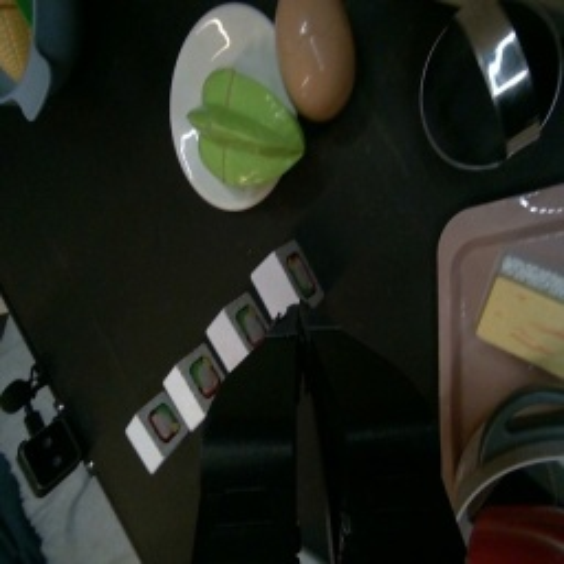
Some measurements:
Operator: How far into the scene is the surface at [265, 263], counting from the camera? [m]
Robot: 0.201
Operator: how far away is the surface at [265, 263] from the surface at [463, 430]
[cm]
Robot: 13.4
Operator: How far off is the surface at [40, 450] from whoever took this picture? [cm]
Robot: 33.7
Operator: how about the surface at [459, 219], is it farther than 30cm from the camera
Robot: no
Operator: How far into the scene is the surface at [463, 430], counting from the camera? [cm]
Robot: 19.5
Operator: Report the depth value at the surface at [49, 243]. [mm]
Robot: 321
